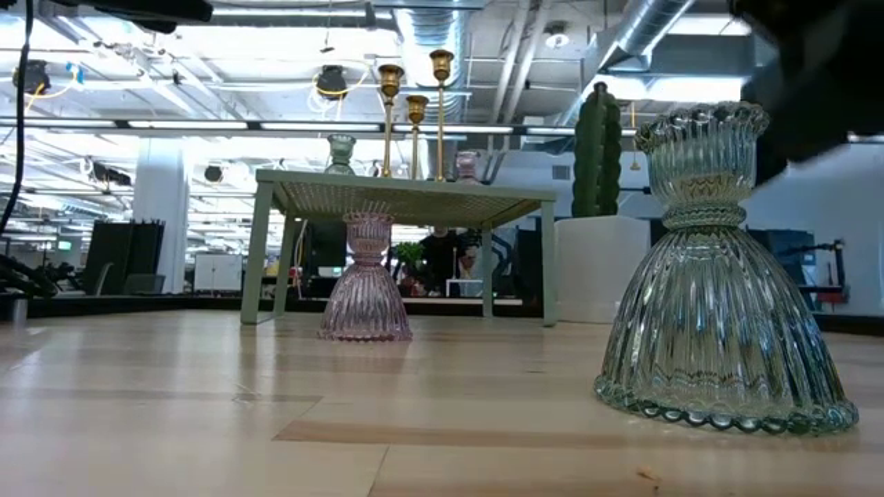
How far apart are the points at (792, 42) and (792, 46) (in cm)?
0.5
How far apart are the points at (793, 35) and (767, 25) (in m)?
0.01
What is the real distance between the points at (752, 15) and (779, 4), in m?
0.01
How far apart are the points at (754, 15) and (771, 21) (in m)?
0.009
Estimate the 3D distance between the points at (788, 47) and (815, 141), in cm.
8.3
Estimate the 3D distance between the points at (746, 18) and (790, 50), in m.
0.03
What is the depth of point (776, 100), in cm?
21.0
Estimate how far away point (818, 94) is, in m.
0.21
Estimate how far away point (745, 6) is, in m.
0.26
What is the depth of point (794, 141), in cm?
20.9
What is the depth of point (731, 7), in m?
0.27
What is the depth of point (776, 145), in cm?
20.9
